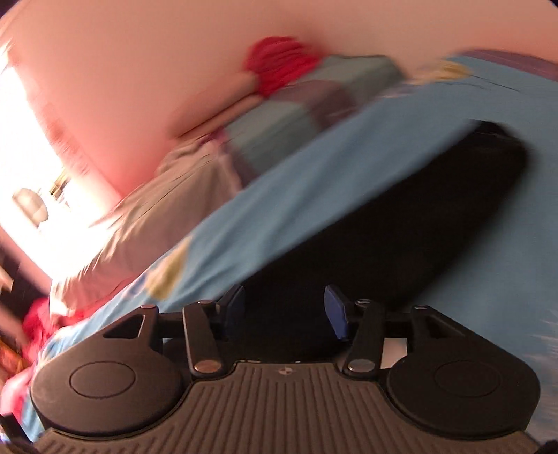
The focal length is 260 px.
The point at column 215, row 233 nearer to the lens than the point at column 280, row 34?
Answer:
yes
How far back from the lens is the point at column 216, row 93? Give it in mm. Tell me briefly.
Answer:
About 987 millimeters.
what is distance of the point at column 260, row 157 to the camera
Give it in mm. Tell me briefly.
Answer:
About 757 millimeters from the camera.
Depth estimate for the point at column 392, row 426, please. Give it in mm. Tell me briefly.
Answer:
Somewhere near 36 millimeters.
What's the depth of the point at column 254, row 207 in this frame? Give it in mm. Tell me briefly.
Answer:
That's 343 millimeters.
